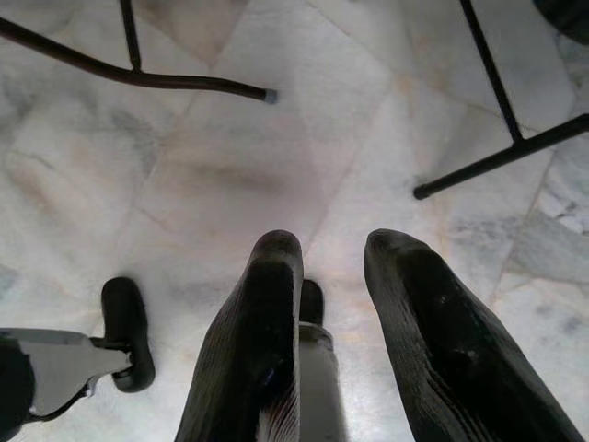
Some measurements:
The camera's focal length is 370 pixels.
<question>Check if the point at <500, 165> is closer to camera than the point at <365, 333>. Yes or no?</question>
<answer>yes</answer>
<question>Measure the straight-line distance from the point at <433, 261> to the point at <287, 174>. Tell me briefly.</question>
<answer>Best guess: 23.7 inches.</answer>
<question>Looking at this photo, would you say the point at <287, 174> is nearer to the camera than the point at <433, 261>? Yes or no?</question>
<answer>no</answer>
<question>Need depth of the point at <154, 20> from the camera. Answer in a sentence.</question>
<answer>The depth is 28.4 inches.</answer>
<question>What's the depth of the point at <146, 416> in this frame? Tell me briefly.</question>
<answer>Somewhere near 24.9 inches.</answer>
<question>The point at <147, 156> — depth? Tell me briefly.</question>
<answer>Roughly 26.9 inches from the viewpoint.</answer>
